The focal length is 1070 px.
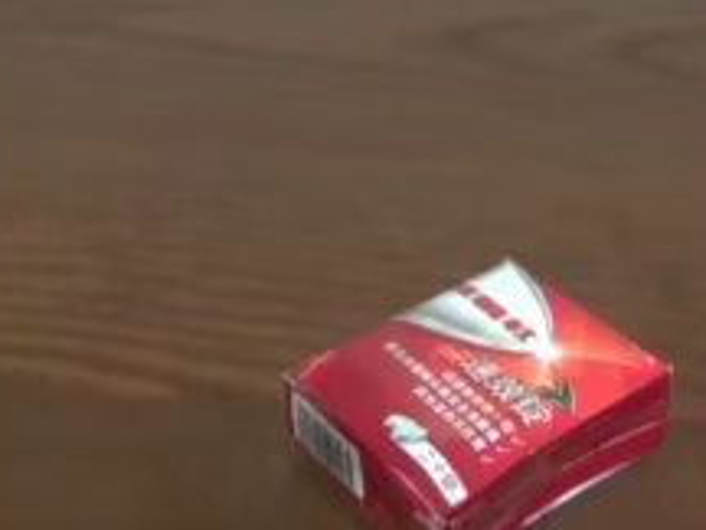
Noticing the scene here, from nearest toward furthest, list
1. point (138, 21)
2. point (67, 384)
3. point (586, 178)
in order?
point (67, 384) < point (586, 178) < point (138, 21)

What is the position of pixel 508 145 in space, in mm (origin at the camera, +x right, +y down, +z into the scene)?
(67, -52, 453)

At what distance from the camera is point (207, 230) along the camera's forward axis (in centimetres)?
41.0

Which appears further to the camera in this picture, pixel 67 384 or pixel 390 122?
pixel 390 122

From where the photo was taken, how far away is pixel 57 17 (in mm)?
558

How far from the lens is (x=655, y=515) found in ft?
0.986

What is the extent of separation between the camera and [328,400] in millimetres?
293

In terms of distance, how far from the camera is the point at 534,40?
528 millimetres

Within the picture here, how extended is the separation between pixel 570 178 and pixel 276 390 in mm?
161

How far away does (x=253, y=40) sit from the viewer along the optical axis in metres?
0.534

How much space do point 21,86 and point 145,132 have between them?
0.253 ft

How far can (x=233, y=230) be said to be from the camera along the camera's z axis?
1.345 feet

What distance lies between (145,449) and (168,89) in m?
0.218

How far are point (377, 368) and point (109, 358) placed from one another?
104 mm

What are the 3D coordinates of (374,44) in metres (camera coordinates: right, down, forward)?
(0.011, -0.111, 0.528)

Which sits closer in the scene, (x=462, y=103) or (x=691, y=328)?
(x=691, y=328)

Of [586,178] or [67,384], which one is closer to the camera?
[67,384]

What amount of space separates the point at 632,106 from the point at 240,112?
0.179 meters

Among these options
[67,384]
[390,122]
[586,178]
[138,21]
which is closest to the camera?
[67,384]

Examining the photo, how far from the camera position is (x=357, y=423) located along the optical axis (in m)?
0.284

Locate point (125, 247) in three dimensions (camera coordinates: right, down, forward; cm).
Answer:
(-8.4, -0.8, 40.5)

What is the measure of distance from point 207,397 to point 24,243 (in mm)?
113

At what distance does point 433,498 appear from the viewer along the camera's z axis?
0.865 feet
